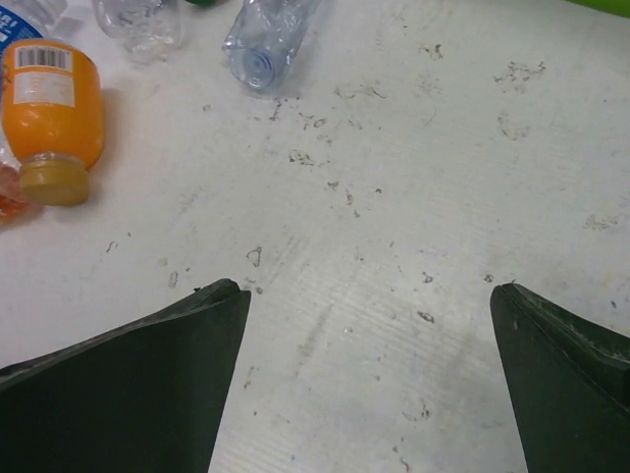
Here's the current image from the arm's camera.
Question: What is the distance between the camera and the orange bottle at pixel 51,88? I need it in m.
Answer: 0.31 meters, roughly.

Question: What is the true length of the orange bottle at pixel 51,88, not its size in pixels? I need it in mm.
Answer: Around 123 millimeters long.

